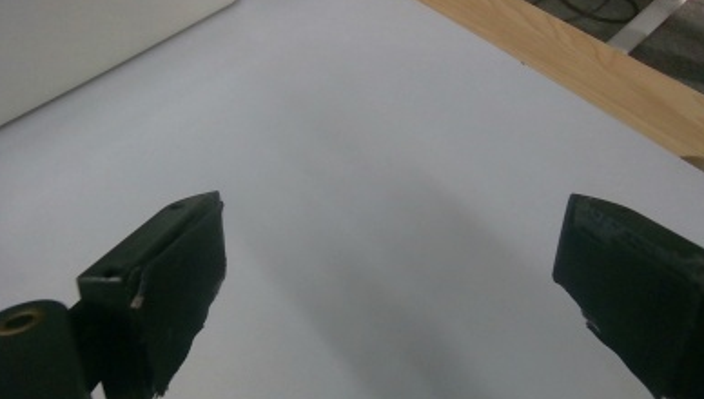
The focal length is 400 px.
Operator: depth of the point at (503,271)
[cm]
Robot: 23.1 cm
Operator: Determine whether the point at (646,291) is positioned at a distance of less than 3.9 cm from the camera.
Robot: nope
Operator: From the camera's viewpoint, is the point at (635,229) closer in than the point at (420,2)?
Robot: yep
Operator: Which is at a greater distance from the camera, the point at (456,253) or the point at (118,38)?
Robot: the point at (118,38)
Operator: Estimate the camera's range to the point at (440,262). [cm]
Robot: 23.3 cm
